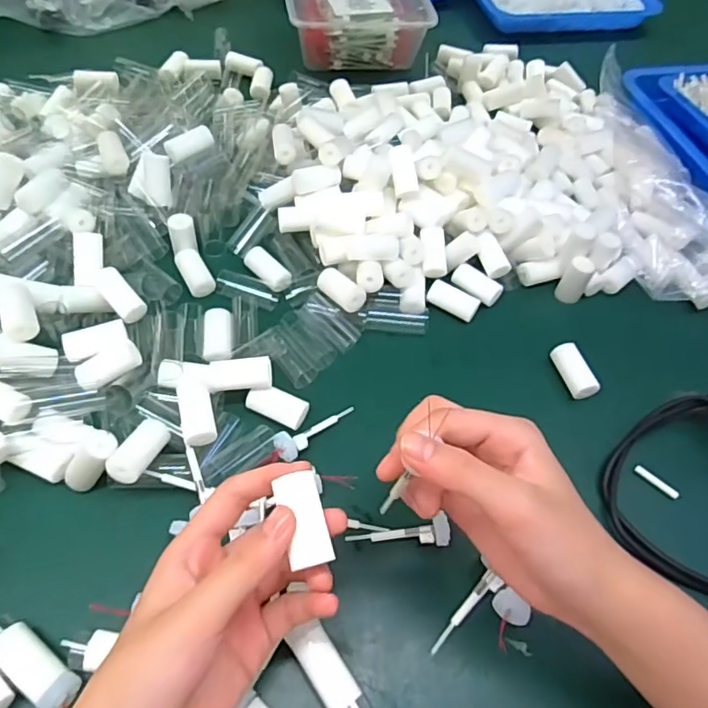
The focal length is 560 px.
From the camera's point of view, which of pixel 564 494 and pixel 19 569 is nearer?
pixel 564 494

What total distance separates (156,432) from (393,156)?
11.69 inches

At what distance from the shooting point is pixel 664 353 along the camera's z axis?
483 mm

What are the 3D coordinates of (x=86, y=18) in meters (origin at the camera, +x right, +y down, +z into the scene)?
(-0.332, -0.417, 0.689)

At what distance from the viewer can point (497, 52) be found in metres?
0.703

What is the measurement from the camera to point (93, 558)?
1.144 feet

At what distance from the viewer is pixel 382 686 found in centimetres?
31.2

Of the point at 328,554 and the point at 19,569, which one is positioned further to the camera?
the point at 19,569

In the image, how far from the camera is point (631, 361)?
1.562ft

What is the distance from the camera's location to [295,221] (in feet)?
1.550

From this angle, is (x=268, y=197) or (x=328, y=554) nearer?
(x=328, y=554)

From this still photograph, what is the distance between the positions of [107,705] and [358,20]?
0.689m

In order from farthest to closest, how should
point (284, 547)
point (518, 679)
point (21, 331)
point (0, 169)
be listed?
point (0, 169) > point (21, 331) > point (518, 679) > point (284, 547)

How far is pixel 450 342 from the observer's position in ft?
1.499

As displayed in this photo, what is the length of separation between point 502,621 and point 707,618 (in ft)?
0.362

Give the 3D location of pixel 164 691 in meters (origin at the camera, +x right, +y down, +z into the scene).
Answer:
(-0.073, 0.130, 0.218)

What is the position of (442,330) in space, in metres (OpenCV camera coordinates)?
(0.072, -0.020, 0.459)

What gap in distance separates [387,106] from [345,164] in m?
0.146

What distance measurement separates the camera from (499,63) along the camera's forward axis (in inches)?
26.61

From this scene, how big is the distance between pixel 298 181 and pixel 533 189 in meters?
0.227

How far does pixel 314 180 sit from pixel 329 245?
7.2 cm

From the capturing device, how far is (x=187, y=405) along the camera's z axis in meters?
0.366

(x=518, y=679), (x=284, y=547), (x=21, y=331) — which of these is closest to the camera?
(x=284, y=547)
